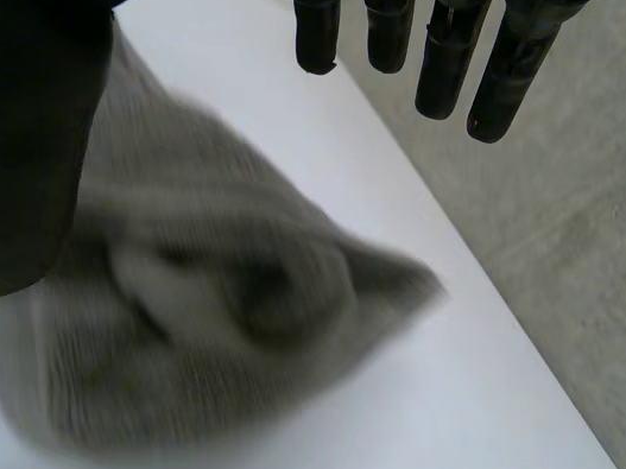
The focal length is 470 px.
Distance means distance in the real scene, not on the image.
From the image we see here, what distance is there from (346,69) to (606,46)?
0.38m

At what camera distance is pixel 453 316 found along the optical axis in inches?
17.59

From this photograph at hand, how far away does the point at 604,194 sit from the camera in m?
0.49

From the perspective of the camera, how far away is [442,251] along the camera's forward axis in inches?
20.97

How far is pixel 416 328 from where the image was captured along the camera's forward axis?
1.292 ft

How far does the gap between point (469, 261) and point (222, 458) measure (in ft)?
1.38

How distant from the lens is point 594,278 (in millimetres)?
489

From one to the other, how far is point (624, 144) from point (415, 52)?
31.5 centimetres

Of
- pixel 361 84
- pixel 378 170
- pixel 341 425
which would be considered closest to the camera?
pixel 341 425

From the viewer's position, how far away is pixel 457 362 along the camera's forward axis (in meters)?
0.40

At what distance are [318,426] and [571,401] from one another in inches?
13.87

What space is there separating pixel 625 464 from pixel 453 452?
248mm

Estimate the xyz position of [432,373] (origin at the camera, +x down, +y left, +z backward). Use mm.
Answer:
(108, -93, -367)

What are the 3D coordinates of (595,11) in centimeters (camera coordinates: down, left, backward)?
(-24.7, -31.2, -52.3)

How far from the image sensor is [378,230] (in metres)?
0.46

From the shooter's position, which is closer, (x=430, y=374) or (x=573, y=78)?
(x=430, y=374)

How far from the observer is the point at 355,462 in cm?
26.3

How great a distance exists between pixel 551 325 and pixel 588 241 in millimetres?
98

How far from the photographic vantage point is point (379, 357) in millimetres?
337

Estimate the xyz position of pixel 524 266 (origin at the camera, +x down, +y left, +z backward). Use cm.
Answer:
(3.7, -24.1, -54.1)

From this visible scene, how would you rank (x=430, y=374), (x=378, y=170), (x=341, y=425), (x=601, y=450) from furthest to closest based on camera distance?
(x=378, y=170), (x=601, y=450), (x=430, y=374), (x=341, y=425)

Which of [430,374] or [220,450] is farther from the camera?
[430,374]

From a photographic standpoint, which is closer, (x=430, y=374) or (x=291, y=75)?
(x=430, y=374)
